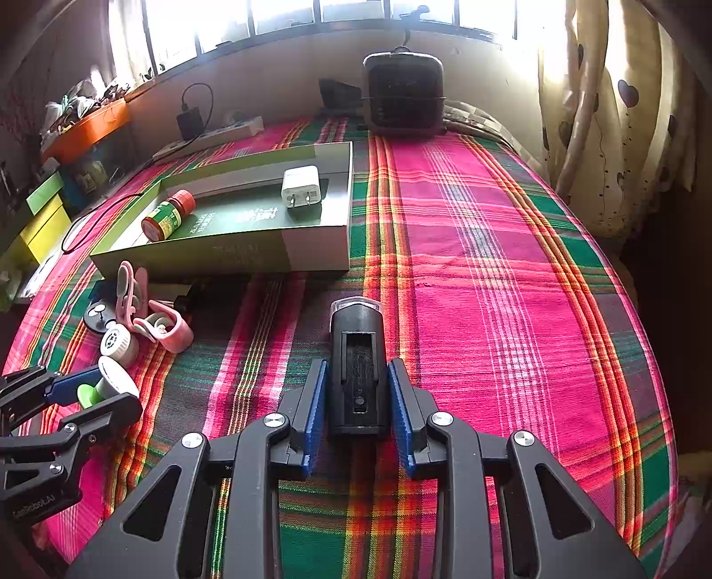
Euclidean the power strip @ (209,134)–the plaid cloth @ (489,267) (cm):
55
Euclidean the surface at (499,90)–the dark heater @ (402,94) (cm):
30
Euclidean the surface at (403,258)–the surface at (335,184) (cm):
12
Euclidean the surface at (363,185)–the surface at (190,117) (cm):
46
